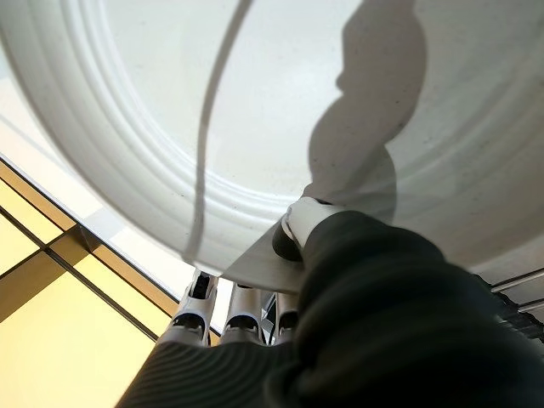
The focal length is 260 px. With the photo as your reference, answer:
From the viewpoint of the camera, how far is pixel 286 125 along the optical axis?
0.394 ft

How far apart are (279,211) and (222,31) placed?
8.2 cm

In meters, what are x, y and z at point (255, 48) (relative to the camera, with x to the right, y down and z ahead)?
(-0.005, -0.066, 0.109)

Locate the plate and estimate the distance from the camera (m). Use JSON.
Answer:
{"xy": [256, 110], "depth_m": 0.120}

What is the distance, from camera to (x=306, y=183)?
0.424 ft

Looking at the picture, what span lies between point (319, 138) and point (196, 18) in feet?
0.23

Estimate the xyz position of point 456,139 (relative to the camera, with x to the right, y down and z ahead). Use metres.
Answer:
(0.072, -0.025, 0.099)

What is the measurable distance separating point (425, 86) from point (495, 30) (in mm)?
24

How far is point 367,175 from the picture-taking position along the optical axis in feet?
0.39

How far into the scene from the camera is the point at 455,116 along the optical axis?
3.87 inches

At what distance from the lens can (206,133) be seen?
12.4 cm

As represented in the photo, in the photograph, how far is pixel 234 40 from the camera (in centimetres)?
10.9

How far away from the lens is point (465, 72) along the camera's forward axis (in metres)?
0.09

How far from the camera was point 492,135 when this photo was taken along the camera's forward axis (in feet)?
0.30
